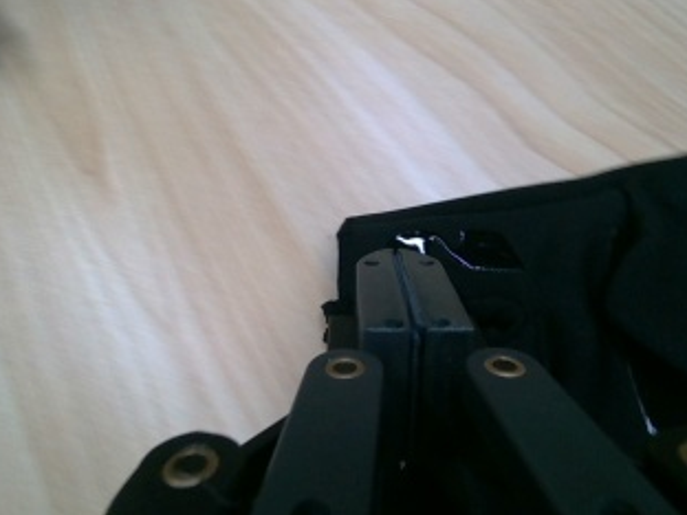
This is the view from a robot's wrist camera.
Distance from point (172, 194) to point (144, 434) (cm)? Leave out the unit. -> 6
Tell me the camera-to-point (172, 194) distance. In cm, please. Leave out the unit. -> 13
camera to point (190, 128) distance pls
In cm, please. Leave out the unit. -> 14
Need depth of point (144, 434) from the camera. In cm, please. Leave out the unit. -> 11
